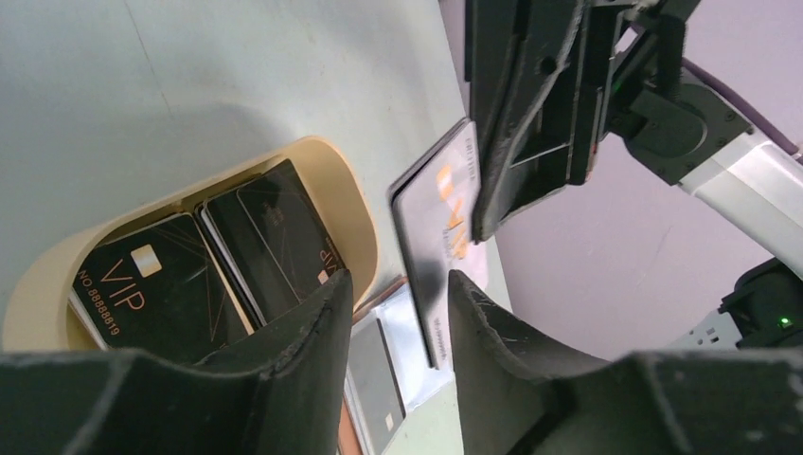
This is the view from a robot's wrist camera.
What are the components, in centimeters, of the vector that starts at the fingertips and ends at the black credit card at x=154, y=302? Use camera axes x right, y down, z forward.
[-9.5, 1.1, 0.7]
